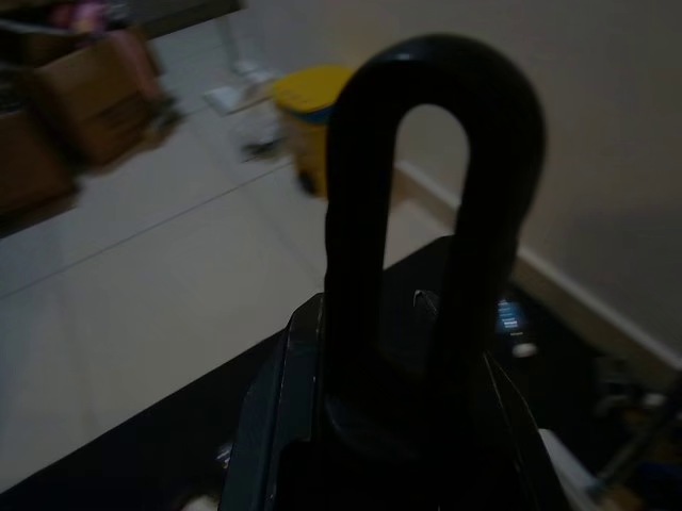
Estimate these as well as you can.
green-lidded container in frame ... 0
